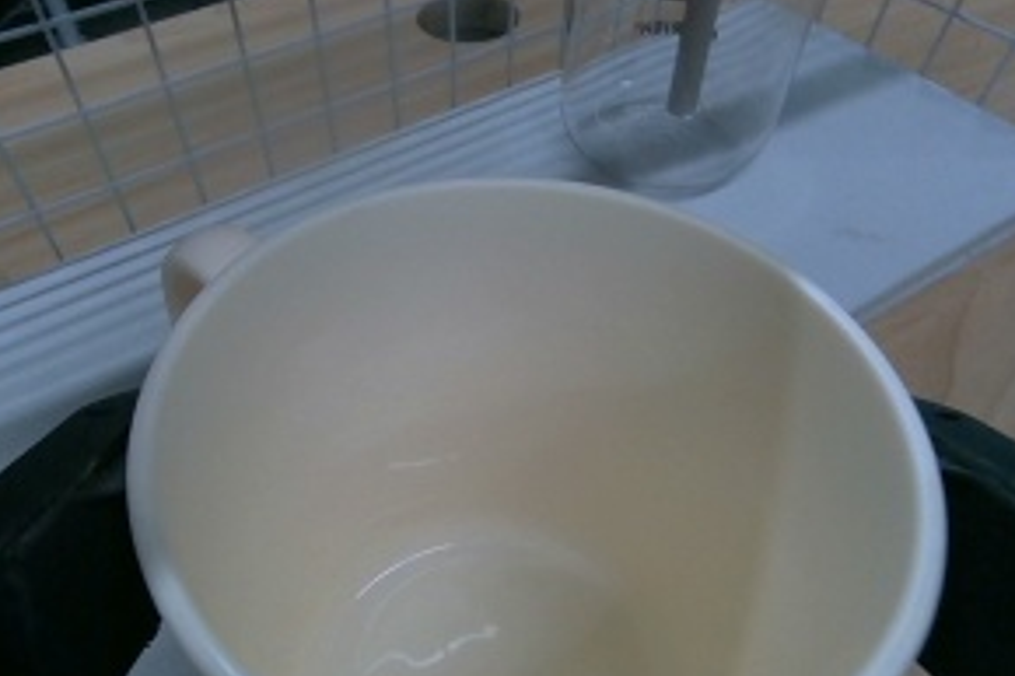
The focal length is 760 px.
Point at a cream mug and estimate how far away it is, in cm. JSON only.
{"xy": [530, 499], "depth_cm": 13.6}
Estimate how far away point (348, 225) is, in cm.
9.5
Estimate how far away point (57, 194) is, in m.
0.29
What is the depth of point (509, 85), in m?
0.31
